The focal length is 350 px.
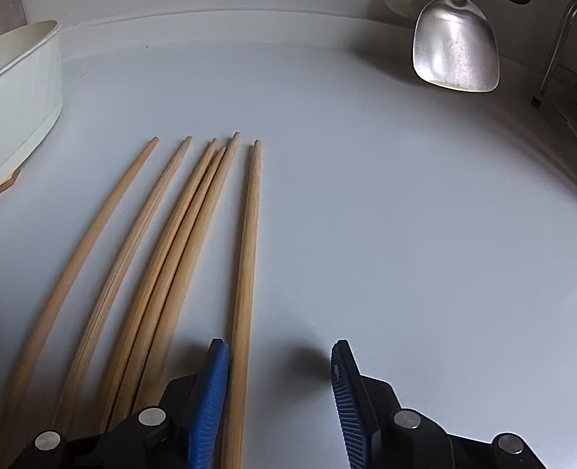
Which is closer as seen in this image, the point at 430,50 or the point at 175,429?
the point at 175,429

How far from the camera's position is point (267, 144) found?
0.216m

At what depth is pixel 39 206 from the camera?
175 millimetres

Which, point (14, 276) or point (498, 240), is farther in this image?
point (498, 240)

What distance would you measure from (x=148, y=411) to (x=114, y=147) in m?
0.193

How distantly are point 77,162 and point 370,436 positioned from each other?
0.756 ft

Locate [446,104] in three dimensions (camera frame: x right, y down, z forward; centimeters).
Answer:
(14.4, -12.2, 28.2)

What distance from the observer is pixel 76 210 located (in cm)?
17.3

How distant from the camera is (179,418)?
0.247 ft

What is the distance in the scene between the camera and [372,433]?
69mm

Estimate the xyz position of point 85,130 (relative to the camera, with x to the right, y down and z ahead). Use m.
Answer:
(-0.155, -0.085, 0.230)

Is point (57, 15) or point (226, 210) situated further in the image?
point (57, 15)

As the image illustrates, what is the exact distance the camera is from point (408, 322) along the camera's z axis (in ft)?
0.456

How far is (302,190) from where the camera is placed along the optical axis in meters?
0.189

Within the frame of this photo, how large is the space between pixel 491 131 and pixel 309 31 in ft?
0.719

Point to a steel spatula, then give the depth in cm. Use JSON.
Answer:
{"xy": [457, 43], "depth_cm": 26.0}

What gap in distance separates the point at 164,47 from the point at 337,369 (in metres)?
0.394

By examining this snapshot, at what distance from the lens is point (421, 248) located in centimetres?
16.7
